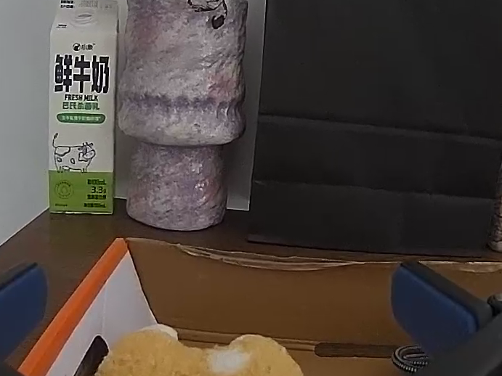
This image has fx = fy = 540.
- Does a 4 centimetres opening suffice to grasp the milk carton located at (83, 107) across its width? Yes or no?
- No.
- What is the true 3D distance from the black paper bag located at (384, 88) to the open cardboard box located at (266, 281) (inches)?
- 10.1 inches.
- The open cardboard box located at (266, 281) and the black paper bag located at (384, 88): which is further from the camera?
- The black paper bag.
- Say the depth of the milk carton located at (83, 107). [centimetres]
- 56.7 centimetres.
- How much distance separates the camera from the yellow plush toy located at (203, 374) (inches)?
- 9.1 inches.
